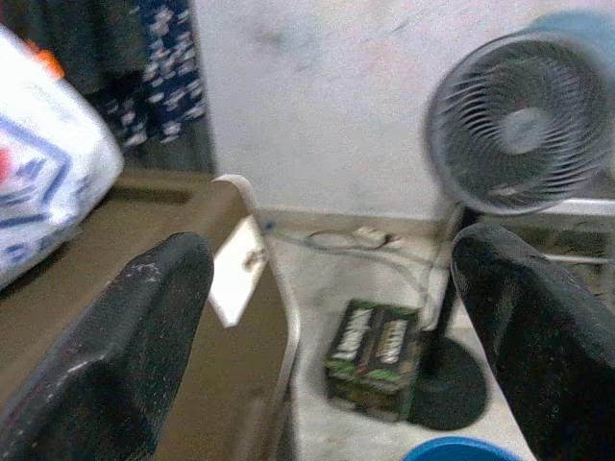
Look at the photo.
1. Determine whether the point at (10, 151) is located at a distance greater than 22 inches from the camera.
A. No
B. Yes
A
2. Between the point at (283, 300) and the point at (178, 205), which is nearer the lens?
A. the point at (178, 205)
B. the point at (283, 300)
A
3. What's the distance to the point at (115, 93) from the camera position?
A. 11.4 inches
B. 34.2 inches
C. 19.8 inches
D. 59.2 inches
B
4. The point at (404, 395) and the point at (53, 321): which of them is farther from the lens?
A. the point at (53, 321)
B. the point at (404, 395)
B
5. If I'm looking through this camera, how far away is the point at (599, 439)?
A. 2.3 inches
B. 4.4 inches
A
6. What's the 3D distance the point at (404, 395) to the point at (599, 439)?
A. 15.6 inches
B. 34.4 inches
C. 7.1 inches
B
